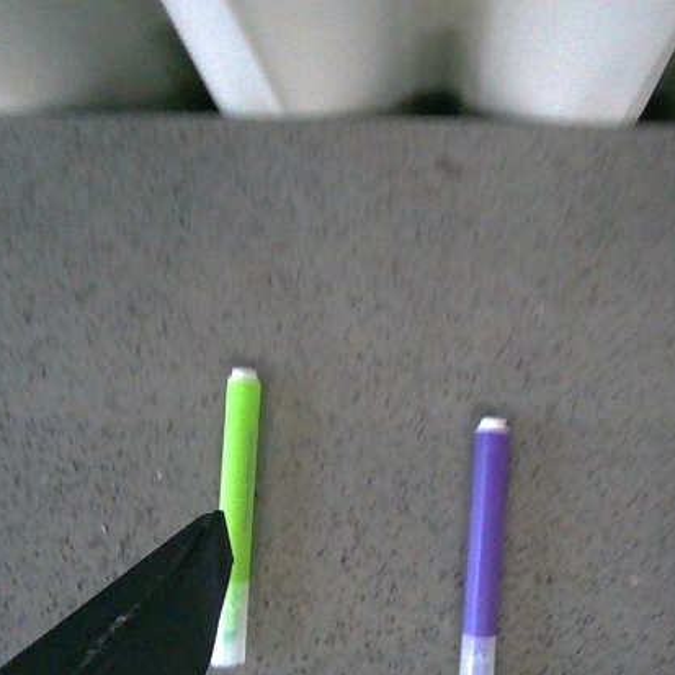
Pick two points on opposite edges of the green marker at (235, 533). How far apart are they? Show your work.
Actual size ≈ 13.2 cm
Opposite edges: (228, 668), (244, 368)
Apparent size = √((244 − 228)² + (668 − 368)²) = 300 px
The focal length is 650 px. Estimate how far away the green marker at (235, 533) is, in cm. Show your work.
Depth = focal length × actual size / apparent size = 650 × 13.2 / 300 = 28.6 cm
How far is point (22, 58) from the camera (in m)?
0.314
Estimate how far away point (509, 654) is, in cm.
29.1
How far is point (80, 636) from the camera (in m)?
0.071
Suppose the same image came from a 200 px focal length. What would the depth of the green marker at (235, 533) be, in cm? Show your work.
Depth = focal length × actual size / apparent size = 200 × 13.2 / 300 = 8.8 cm
